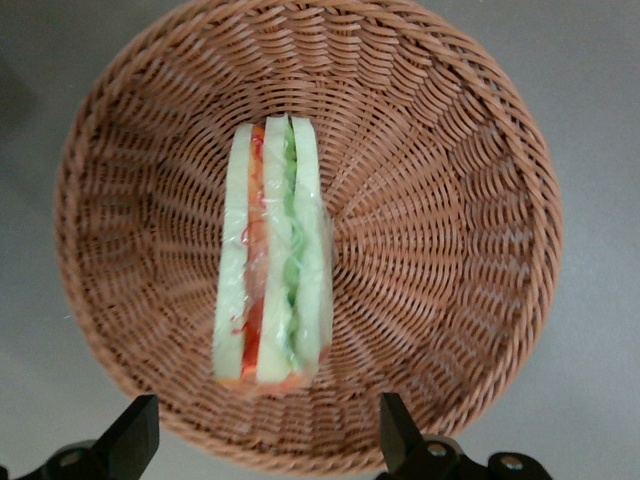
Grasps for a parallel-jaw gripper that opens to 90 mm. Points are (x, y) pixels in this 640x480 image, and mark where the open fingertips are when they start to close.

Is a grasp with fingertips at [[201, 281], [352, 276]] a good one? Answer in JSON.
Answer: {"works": true}

